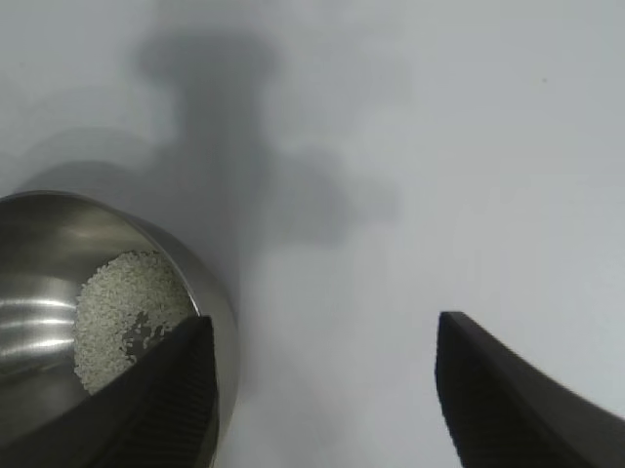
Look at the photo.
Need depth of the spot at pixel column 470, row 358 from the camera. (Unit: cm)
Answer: 9.9 cm
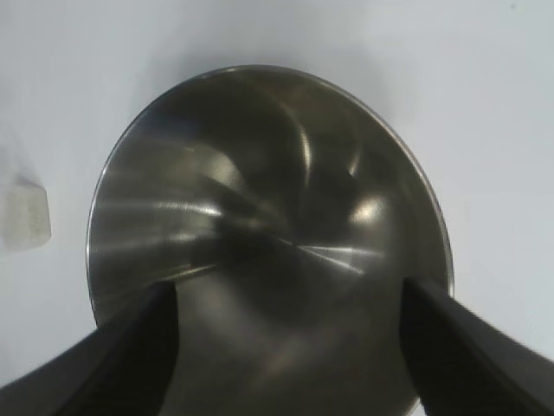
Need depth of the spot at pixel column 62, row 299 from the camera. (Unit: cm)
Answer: 35.4 cm
